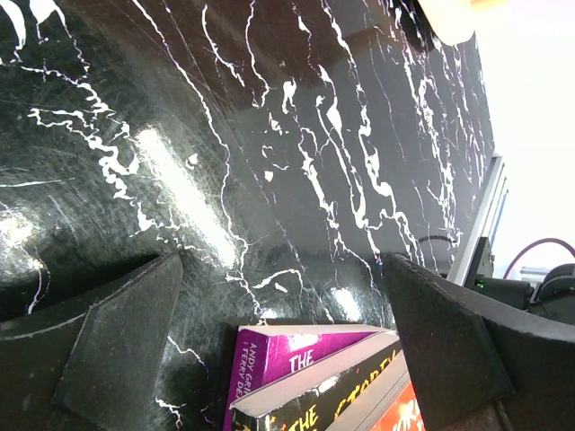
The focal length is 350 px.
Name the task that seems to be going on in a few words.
Gripping or picking up books

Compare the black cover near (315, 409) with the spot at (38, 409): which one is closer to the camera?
the spot at (38, 409)

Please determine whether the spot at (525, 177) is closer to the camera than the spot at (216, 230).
no

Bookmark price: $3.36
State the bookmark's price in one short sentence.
The bookmark costs $3.36.

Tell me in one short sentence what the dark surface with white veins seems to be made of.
The dark surface seems to be made of polished marble or a marble-like stone.

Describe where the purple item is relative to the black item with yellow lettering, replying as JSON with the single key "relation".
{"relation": "next to"}

